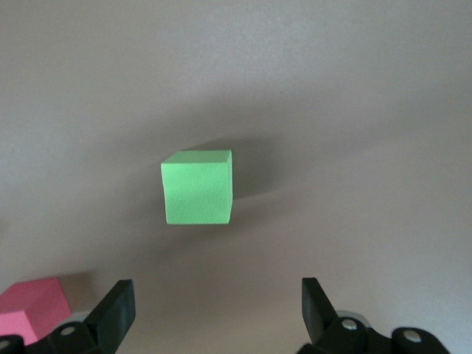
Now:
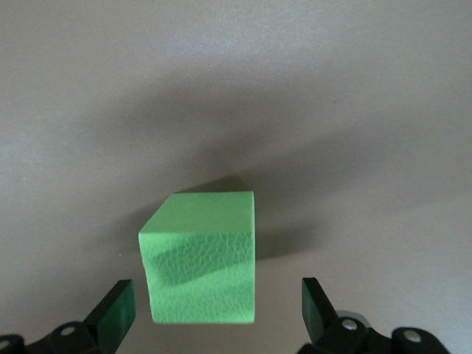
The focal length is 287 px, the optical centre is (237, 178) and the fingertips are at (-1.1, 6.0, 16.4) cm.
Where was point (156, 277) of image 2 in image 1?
[170, 192]
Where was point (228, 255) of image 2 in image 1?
[213, 177]
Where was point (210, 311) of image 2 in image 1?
[202, 215]
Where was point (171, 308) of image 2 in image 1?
[178, 213]
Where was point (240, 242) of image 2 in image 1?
[219, 169]
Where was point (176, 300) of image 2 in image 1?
[181, 208]
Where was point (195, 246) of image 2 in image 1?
[193, 172]
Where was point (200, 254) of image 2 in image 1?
[196, 177]
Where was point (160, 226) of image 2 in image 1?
[173, 161]
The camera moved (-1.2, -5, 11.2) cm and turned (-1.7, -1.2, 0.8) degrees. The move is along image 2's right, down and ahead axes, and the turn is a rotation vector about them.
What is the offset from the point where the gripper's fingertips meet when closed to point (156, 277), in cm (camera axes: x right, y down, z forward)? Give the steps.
Match in image 1: (170, 192)
Lens distortion: small
With the camera's turn undone = (170, 192) rotated by (1.7, 1.2, -0.8) degrees = (177, 184)
Shift in y = 184 − 277 = -93 px
Pixels from centre = 184 − 178 = 6 px
Depth = (focal length × move down − pixels from centre × move ahead) ÷ shift = (287 × (-5) − 6 × 11.2) ÷ (-93) = (-1435 − 67.2) ÷ (-93) = -1502.2 ÷ (-93) = 16.2 cm
Right of the camera = (x − centre x) × depth ÷ focal length = (156 − 237) × 16.2 ÷ 287 = -4.6 cm
Down from the camera = (y − centre y) × depth ÷ focal length = (277 − 178) × 16.2 ÷ 287 = 5.6 cm
From the fingertips = (right, down, depth) − fingertips = (-4.6, 5.6, 16.2) − (-1.1, 6.0, 16.4) = (-3.5, -0.4, -0.2) cm
Between the fingers? maybe
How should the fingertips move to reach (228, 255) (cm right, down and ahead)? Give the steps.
Match in image 1: (213, 177)
Lens distortion: small
With the camera's turn undone = (213, 177) rotated by (1.7, 1.2, -0.8) degrees = (219, 169)
Shift in y = 169 − 255 = -86 px
Pixels from centre = 169 − 178 = -9 px
Depth = (focal length × move down − pixels from centre × move ahead) ÷ shift = (287 × (-5) − (-9) × 11.2) ÷ (-86) = (-1435 − (-100.8)) ÷ (-86) = -1334.2 ÷ (-86) = 15.5 cm
Right of the camera = (x − centre x) × depth ÷ focal length = (228 − 237) × 15.5 ÷ 287 = -0.5 cm
Down from the camera = (y − centre y) × depth ÷ focal length = (255 − 178) × 15.5 ÷ 287 = 4.2 cm
From the fingertips = (right, down, depth) − fingertips = (-0.5, 4.2, 15.5) − (-1.1, 6.0, 16.4) = (0.6, -1.8, -0.9) cm
Between the fingers? no
